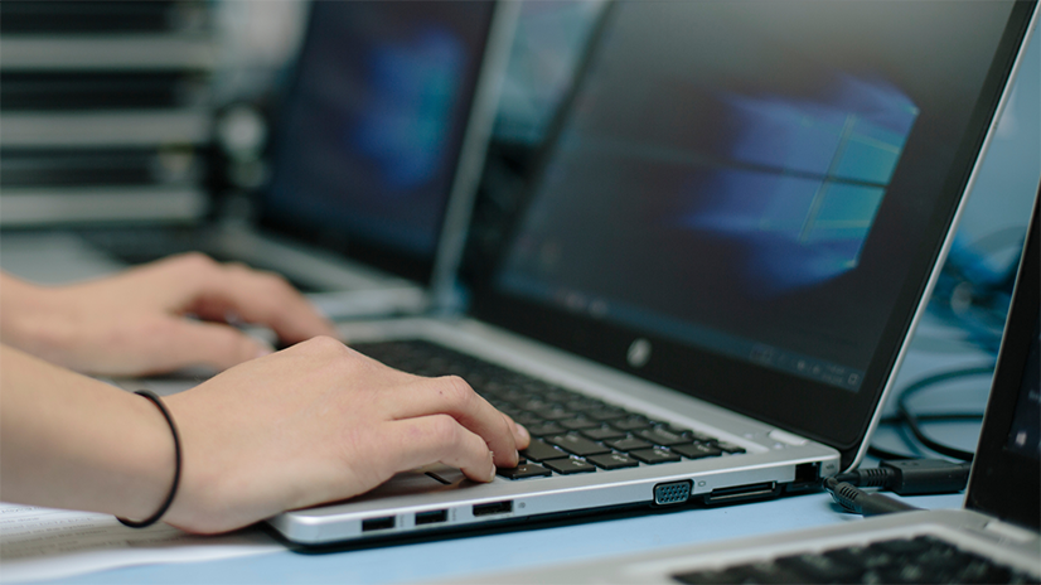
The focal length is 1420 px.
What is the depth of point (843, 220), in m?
0.63
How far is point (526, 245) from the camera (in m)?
0.81
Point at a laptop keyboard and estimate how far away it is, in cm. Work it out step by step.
Location: (556, 416)
Edge pixels: (352, 344), (734, 454)
Size in the image = √((734 − 352)² + (454 − 344)²) = 398 px
Real size ≈ 17.1 cm
Distance from the camera = focal length × real size ÷ size in the image = 1420 × 17.1 ÷ 398 = 61.0 cm
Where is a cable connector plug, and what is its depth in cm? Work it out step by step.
Location: (911, 477)
Edge pixels: (836, 478), (968, 475)
Size in the image = √((968 − 836)² + (478 − 475)²) = 132 px
Real size ≈ 5.4 cm
Distance from the camera = focal length × real size ÷ size in the image = 1420 × 5.4 ÷ 132 = 58.1 cm
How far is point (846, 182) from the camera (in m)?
0.63
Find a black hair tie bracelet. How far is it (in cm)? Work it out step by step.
Location: (175, 464)
Edge pixels: (155, 522), (165, 405)
Size in the image = √((165 − 155)² + (522 − 405)²) = 117 px
Real size ≈ 4.3 cm
Distance from the camera = focal length × real size ÷ size in the image = 1420 × 4.3 ÷ 117 = 52.2 cm
